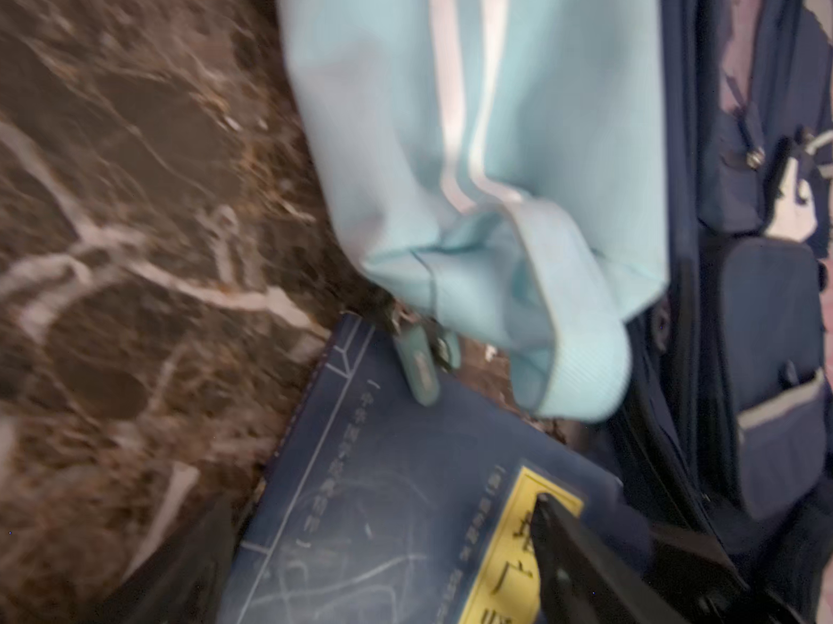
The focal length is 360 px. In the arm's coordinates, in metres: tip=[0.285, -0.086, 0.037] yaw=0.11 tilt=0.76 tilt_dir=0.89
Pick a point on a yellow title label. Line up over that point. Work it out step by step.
Yellow title label: pixel (500, 605)
Going straight down, the gripper lands at: (339, 486)
Error right in the picture: about 0.059 m
Error up in the picture: about -0.049 m
Picture right, in the arm's axes = (cos(yaw), sin(yaw)) = (cos(0.11), sin(0.11)) = (0.994, 0.110)
Picture up, in the arm's axes = (-sin(yaw), cos(yaw)) = (-0.110, 0.994)
Move = error right * picture right + error up * picture up = 0.059 * (0.994, 0.110) + (-0.049) * (-0.110, 0.994) = (0.064, -0.042) m
Goal = tip + move = (0.285, -0.086) + (0.064, -0.042) = (0.349, -0.128) m
Length of the move = sqrt(0.064^2 + (-0.042)^2) = 0.077 m
Lined up to begin with (within 0.02 m)? 0.077 >= 0.02, so no
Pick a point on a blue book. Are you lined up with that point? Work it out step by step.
Blue book: pixel (387, 537)
Going straight down, the gripper lands at: (339, 486)
Error right in the picture: about 0.016 m
Error up in the picture: about -0.018 m
Picture right, in the arm's axes = (cos(yaw), sin(yaw)) = (cos(0.11), sin(0.11)) = (0.994, 0.110)
Picture up, in the arm's axes = (-sin(yaw), cos(yaw)) = (-0.110, 0.994)
Move = error right * picture right + error up * picture up = 0.016 * (0.994, 0.110) + (-0.018) * (-0.110, 0.994) = (0.018, -0.016) m
Goal = tip + move = (0.285, -0.086) + (0.018, -0.016) = (0.303, -0.102) m
Length of the move = sqrt(0.018^2 + (-0.016)^2) = 0.024 m
Lined up (within 0.02 m)? 0.024 >= 0.02, so no
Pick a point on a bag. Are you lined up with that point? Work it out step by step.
Bag: pixel (479, 104)
Going straight down, the gripper lands at: (339, 486)
Error right in the picture: about 0.033 m
Error up in the picture: about 0.110 m
Picture right, in the arm's axes = (cos(yaw), sin(yaw)) = (cos(0.11), sin(0.11)) = (0.994, 0.110)
Picture up, in the arm's axes = (-sin(yaw), cos(yaw)) = (-0.110, 0.994)
Move = error right * picture right + error up * picture up = 0.033 * (0.994, 0.110) + 0.110 * (-0.110, 0.994) = (0.021, 0.113) m
Goal = tip + move = (0.285, -0.086) + (0.021, 0.113) = (0.306, 0.027) m
Length of the move = sqrt(0.021^2 + 0.113^2) = 0.115 m
Lined up (within 0.02 m)? 0.115 >= 0.02, so no
